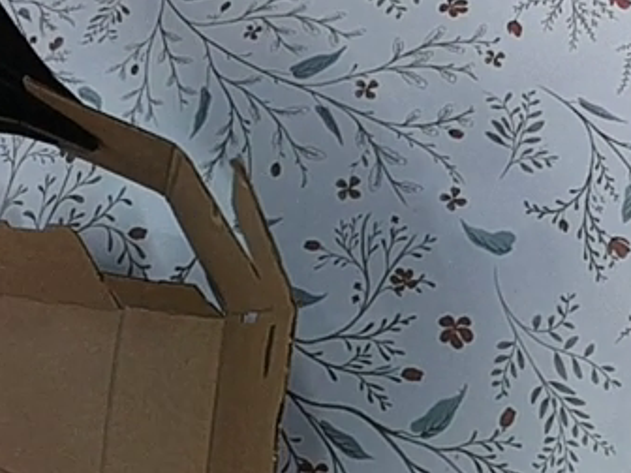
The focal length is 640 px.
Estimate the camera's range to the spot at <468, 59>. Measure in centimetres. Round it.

Approx. 35 centimetres

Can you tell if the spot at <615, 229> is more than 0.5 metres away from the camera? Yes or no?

No

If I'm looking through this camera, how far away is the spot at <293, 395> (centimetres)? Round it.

Approx. 30 centimetres

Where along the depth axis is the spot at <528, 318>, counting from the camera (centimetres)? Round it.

Approx. 29 centimetres

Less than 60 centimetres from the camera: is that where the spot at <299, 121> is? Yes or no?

Yes

